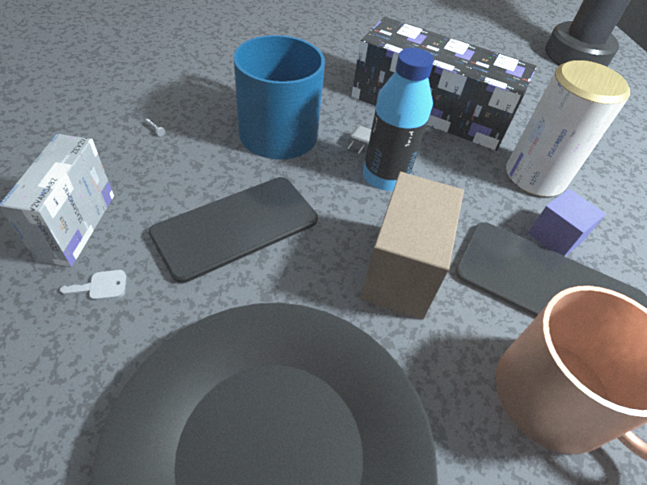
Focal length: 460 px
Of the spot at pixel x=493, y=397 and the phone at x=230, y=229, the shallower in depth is the spot at pixel x=493, y=397.
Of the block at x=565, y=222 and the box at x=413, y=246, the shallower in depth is the box.
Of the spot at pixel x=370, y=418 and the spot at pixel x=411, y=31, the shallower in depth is the spot at pixel x=370, y=418.
